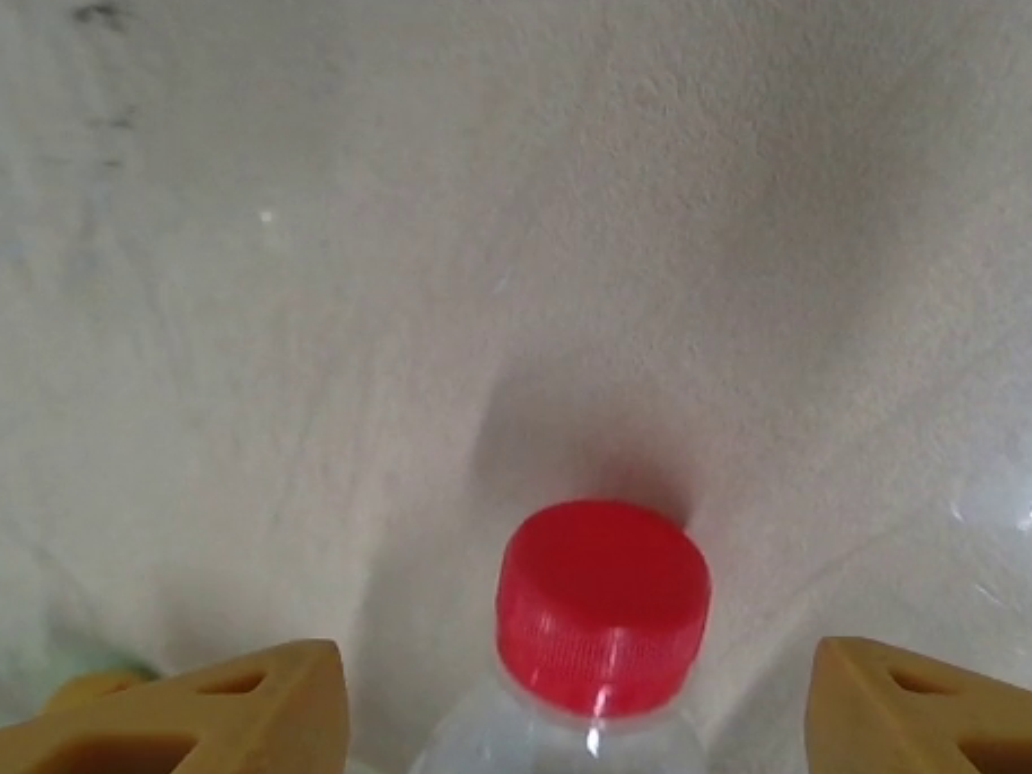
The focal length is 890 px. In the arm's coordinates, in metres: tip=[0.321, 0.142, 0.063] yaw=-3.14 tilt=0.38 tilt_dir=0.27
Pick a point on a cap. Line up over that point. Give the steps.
Cap: pixel (606, 578)
Spot straight below the gripper: (702, 416)
Error right in the image ≈ -0.007 m
Error up in the image ≈ -0.015 m
Image right, in the arm's axes = (cos(yaw), sin(yaw)) = (cos(-3.14), sin(-3.14)) = (-1.000, -0.002)
Image up, in the arm's axes = (-sin(yaw), cos(yaw)) = (0.002, -1.000)
Move = error right * image right + error up * image up = -0.007 * (-1.000, -0.002) + (-0.015) * (0.002, -1.000) = (0.007, 0.015) m
Target = tip + move = (0.321, 0.142) + (0.007, 0.015) = (0.328, 0.157) m
Distance to move = sqrt(0.007^2 + 0.015^2) = 0.017 m
Already lined up (within 0.02 m)? 0.017 < 0.02, so yes
